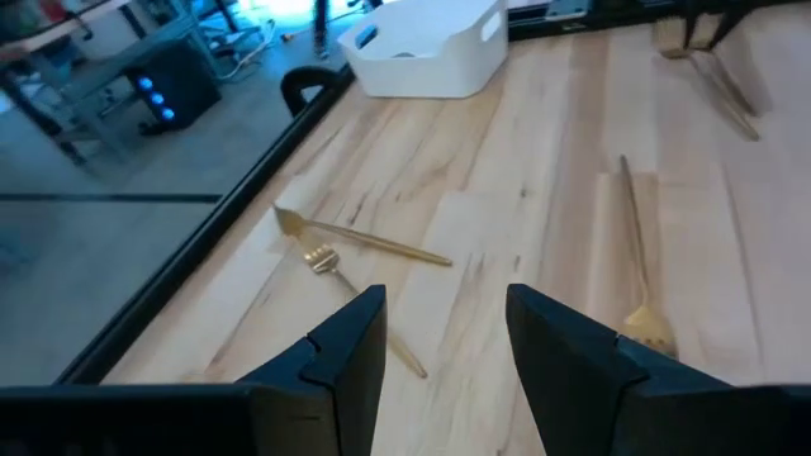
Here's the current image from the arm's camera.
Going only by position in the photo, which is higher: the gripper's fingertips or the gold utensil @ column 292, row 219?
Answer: In the photo, the gold utensil @ column 292, row 219 appears higher than the gripper's fingertips.
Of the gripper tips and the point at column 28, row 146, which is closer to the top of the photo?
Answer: The point at column 28, row 146 is nearer the top of the photo than the gripper tips.
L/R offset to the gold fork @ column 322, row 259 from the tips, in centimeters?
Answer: 8.9 centimeters to the left to line up with the gold fork @ column 322, row 259.
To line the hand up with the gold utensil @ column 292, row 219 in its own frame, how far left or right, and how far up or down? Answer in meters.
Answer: The alignment correction needed for the gold utensil @ column 292, row 219 in gripper coordinates is 0.128 meters to the left and 0.073 meters down.
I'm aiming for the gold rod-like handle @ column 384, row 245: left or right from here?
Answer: From what I can see, left.
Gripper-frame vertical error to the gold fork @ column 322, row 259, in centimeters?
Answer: The up/down offset of the gold fork @ column 322, row 259 from the tool axis, in the gripper's own frame, is 9.3 centimeters down.
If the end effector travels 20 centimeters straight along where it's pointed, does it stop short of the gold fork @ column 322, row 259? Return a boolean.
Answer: true
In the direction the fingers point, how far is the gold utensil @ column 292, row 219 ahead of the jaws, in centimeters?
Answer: Still 29.2 centimeters.
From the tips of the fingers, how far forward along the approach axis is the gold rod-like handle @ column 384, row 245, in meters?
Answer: 0.237 meters forward.
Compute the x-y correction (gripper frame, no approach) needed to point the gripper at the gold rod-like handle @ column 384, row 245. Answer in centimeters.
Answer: To center the gold rod-like handle @ column 384, row 245 on the tool axis, the gripper moves 3.3 centimeters to the left and 7.8 centimeters down.
